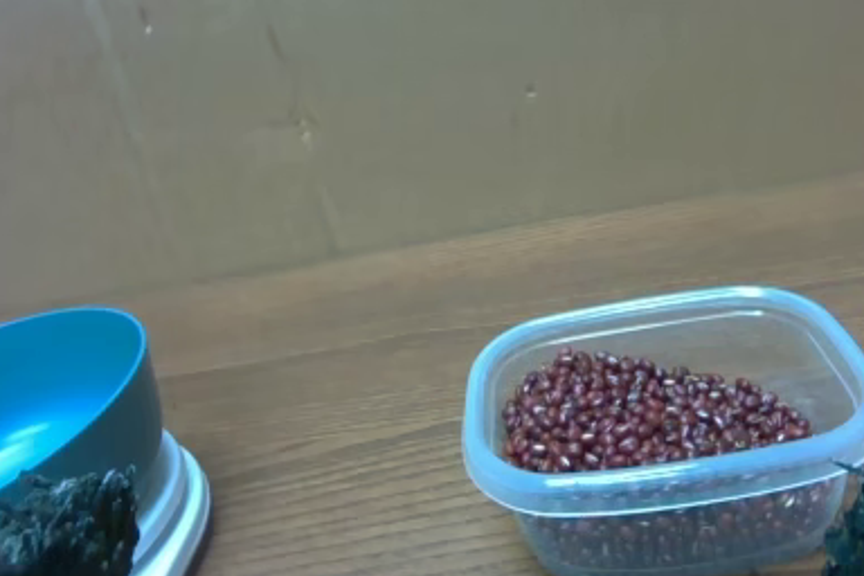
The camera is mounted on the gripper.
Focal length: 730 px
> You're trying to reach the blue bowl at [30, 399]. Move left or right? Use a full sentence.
The side of the gripper that the blue bowl at [30, 399] is on is the left.
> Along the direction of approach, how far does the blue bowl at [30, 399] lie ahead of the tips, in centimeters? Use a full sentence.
Projected onto the approach axis, the distance from the fingertips to the blue bowl at [30, 399] comes to 24.9 cm.
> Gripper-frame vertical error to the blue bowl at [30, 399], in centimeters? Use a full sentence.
For the arm to point straight at the blue bowl at [30, 399], its up/down shift in the end effector's frame is 16.7 cm down.
